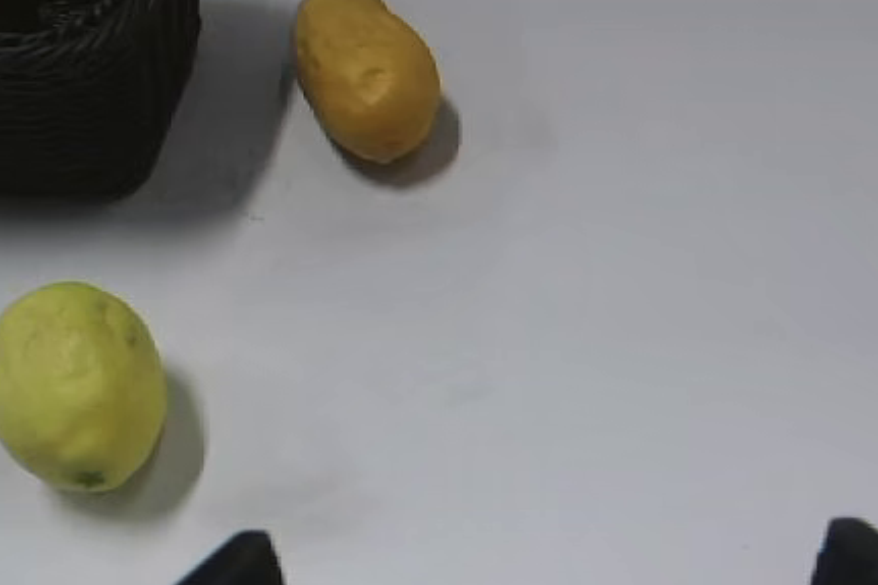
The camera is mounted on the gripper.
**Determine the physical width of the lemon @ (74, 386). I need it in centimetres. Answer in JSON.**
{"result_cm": 7.8}

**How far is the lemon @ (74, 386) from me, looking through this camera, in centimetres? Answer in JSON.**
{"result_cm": 36.4}

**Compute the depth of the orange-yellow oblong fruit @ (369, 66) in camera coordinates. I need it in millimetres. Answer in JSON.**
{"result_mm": 479}

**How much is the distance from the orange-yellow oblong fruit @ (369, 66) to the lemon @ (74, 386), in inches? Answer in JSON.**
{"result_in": 8.3}

